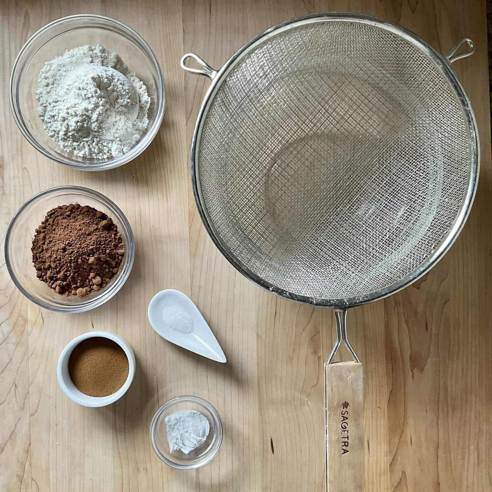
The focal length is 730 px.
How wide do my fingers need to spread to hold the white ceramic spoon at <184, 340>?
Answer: 3.6 centimetres
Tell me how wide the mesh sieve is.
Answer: 23.4 centimetres
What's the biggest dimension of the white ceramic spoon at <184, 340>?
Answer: 8.0 centimetres
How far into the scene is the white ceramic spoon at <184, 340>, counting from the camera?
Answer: 60.1 centimetres
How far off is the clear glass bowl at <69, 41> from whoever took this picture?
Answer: 61.1 centimetres
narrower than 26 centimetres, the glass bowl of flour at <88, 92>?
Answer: yes
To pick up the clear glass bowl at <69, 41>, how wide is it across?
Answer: 13.1 centimetres
